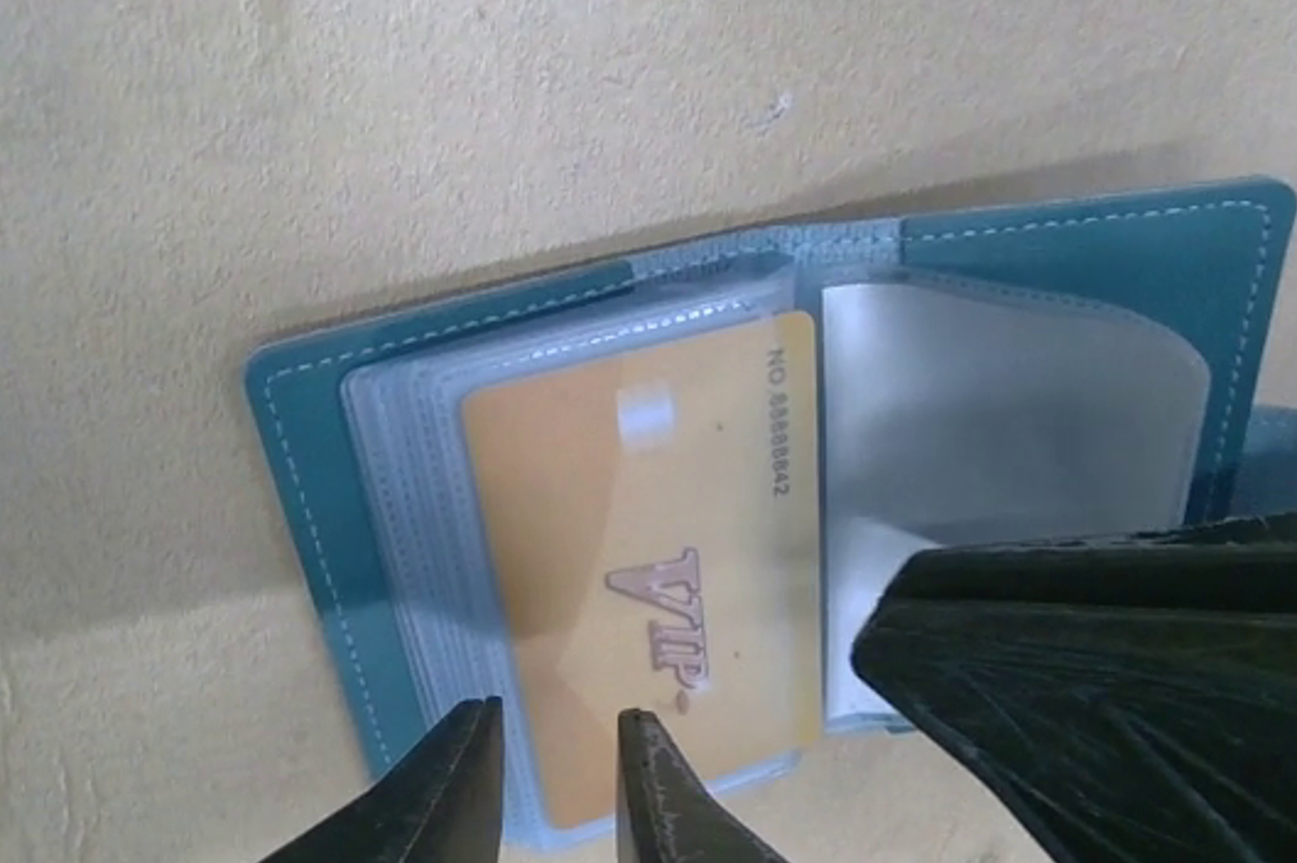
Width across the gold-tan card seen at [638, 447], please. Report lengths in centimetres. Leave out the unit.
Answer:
5.4
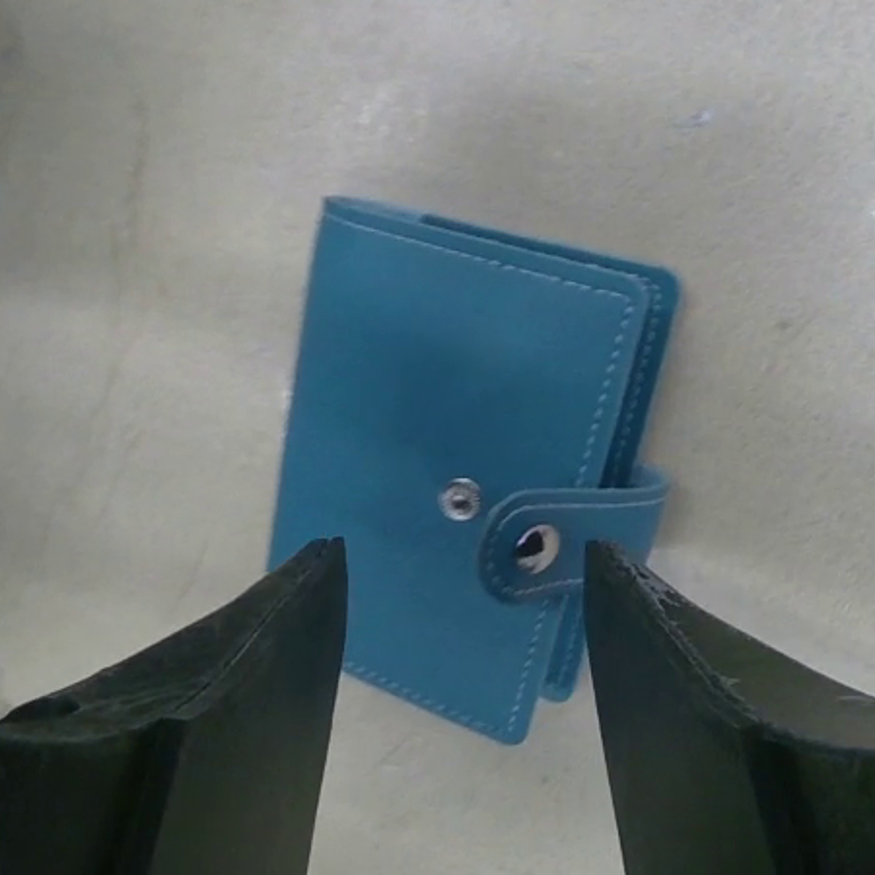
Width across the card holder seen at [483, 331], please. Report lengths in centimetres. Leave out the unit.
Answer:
8.2
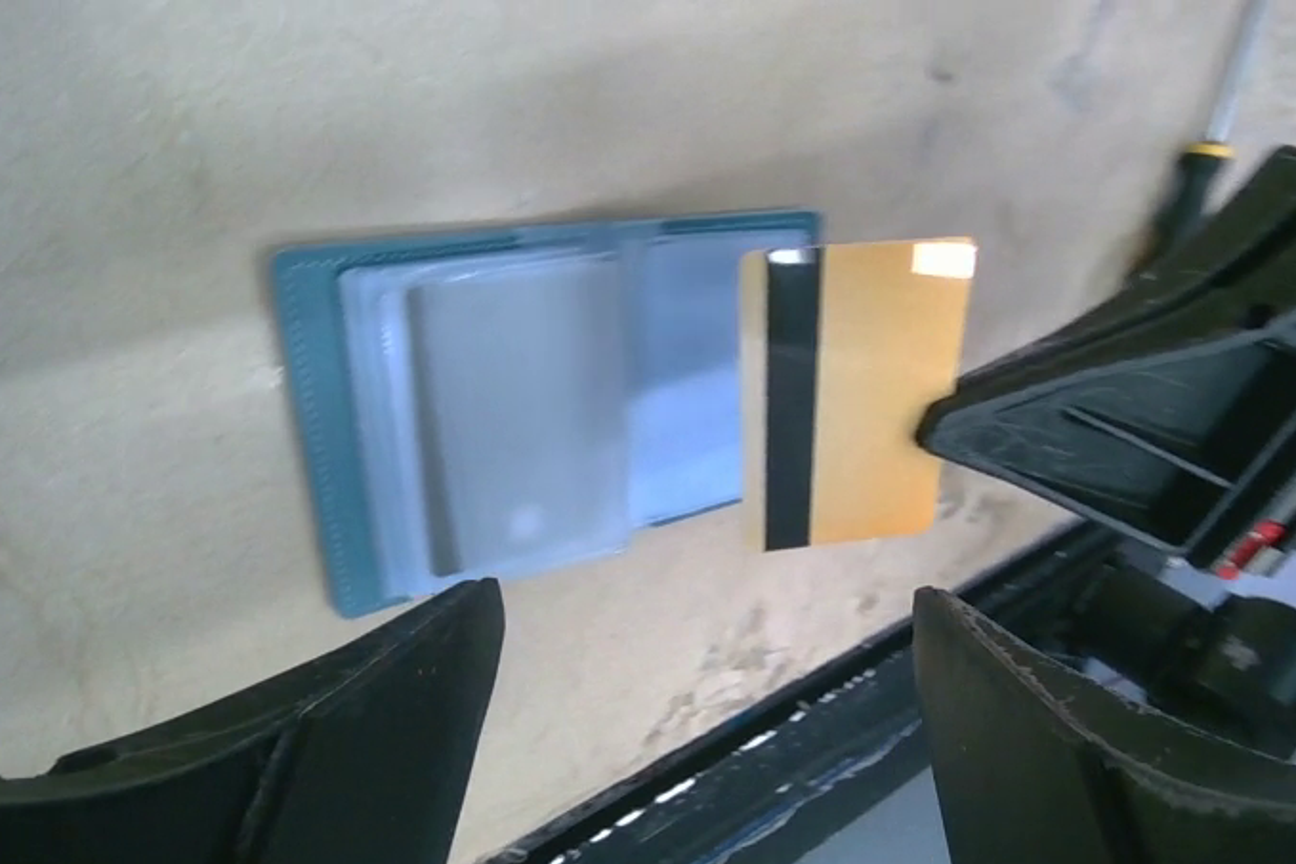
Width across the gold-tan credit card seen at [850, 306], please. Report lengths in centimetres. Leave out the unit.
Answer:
5.3
